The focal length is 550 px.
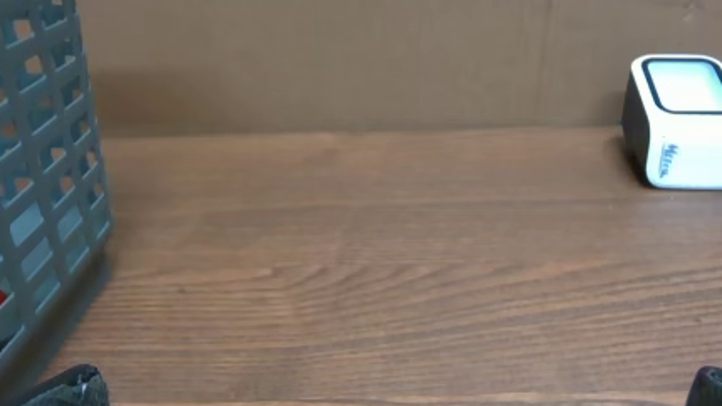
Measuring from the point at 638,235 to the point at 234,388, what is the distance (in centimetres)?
32.4

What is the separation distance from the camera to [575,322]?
34.4 centimetres

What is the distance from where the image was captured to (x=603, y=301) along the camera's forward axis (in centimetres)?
36.0

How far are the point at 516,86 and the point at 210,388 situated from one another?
0.457 m

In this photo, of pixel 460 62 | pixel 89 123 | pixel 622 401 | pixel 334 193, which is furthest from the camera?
pixel 460 62

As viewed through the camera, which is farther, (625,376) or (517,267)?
(517,267)

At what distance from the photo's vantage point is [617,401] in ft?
0.951

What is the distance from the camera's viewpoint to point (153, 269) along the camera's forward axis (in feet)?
1.380

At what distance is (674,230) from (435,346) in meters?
0.235

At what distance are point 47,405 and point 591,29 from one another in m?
0.612

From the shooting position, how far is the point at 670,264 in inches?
15.33

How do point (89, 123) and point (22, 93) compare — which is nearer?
point (22, 93)

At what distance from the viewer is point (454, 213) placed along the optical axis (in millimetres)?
467

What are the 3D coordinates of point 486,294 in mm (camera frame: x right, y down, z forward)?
(87, 63, 374)

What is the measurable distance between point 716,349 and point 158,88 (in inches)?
23.59

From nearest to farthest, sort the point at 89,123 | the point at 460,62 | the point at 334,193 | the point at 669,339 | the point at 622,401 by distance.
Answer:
1. the point at 622,401
2. the point at 669,339
3. the point at 89,123
4. the point at 334,193
5. the point at 460,62

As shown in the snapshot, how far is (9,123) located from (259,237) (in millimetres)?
199

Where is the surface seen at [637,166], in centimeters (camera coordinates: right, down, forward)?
(27.1, -3.5, 52.0)

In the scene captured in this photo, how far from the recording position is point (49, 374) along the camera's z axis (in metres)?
0.332

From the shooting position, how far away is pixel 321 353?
1.099 feet

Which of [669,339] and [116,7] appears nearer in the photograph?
[669,339]

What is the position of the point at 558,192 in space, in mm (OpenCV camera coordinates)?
(180, -10, 488)

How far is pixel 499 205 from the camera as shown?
47.4 centimetres
